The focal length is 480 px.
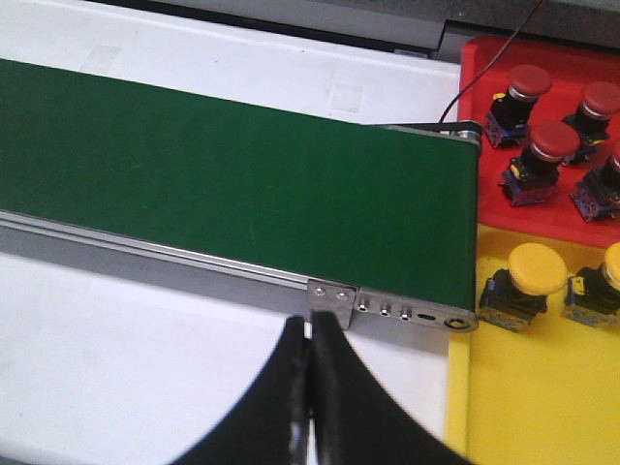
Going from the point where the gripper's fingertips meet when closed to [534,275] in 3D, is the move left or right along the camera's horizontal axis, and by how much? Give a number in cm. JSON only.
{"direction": "right", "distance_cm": 14.5}

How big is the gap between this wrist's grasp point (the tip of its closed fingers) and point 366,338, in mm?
262

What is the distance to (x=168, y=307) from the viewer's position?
37.7cm

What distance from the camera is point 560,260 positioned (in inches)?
12.62

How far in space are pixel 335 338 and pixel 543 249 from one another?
274 millimetres

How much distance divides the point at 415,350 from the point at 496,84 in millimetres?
324

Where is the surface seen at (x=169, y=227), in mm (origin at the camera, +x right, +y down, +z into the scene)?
(-97, 4, 335)

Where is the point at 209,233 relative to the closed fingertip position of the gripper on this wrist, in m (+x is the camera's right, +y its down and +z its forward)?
(-0.071, -0.023, 0.217)

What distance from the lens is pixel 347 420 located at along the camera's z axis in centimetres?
7.0

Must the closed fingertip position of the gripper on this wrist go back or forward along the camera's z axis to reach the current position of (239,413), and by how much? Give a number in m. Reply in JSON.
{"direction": "back", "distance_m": 0.043}

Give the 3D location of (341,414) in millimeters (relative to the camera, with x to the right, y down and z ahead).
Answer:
(5, 29, 72)

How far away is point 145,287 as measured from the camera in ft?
1.26

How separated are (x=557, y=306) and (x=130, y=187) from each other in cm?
34.4

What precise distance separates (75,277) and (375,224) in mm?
245

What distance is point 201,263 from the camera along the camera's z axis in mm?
329

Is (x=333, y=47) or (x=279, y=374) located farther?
(x=333, y=47)

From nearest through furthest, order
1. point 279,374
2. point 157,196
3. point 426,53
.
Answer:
point 279,374 < point 157,196 < point 426,53

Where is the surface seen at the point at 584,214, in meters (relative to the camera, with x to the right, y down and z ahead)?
(0.247, -0.006, 0.428)

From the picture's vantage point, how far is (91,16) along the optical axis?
1.911 ft

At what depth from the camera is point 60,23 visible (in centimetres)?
57.4

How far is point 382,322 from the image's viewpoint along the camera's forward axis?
37.6 cm

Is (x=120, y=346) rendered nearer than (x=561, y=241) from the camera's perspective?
Yes

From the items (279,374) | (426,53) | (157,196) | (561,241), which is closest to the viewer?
(279,374)

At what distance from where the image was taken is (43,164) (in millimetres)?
363

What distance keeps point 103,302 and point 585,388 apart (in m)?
0.37

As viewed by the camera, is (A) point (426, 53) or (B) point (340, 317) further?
(A) point (426, 53)

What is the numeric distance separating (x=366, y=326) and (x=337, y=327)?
27.9 cm
